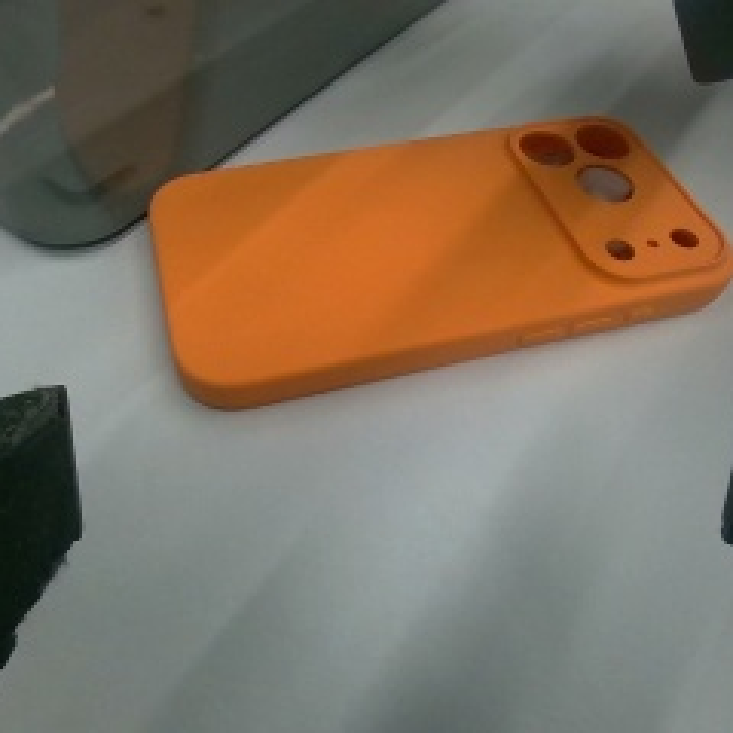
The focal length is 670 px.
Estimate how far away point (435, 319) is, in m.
0.163
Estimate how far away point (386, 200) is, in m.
0.187
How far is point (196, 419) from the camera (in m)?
0.157
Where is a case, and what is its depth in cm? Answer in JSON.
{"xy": [429, 258], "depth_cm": 17.4}
